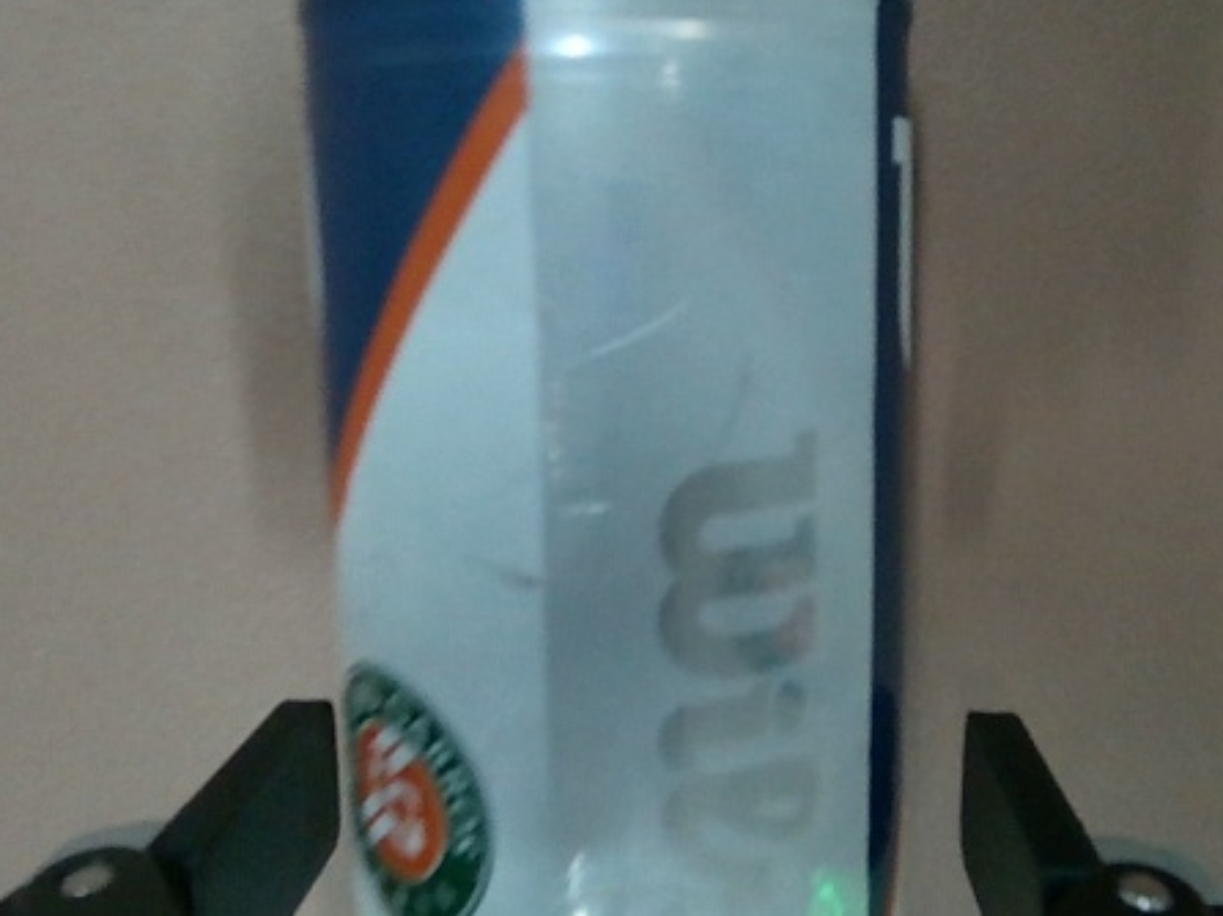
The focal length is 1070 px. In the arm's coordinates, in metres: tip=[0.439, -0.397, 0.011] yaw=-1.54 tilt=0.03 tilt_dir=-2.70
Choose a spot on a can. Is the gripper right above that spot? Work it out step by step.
Can: at (610, 124)
Where the gripper would land: (652, 770)
Gap right in the picture ≈ 0.002 m
Gap up in the picture ≈ 0.092 m
Picture right, in the arm's axes = (cos(yaw), sin(yaw)) = (cos(-1.54), sin(-1.54)) = (0.031, -1.000)
Picture up, in the arm's axes = (-sin(yaw), cos(yaw)) = (1.000, 0.031)
Move = gap right * picture right + gap up * picture up = 0.002 * (0.031, -1.000) + 0.092 * (1.000, 0.031) = (0.092, 0.001) m
Target = tip + move = (0.439, -0.397) + (0.092, 0.001) = (0.531, -0.396) m
Length of the move = sqrt(0.092^2 + 0.001^2) = 0.092 m
Lined up (within 0.02 m)? 0.092 >= 0.02, so no
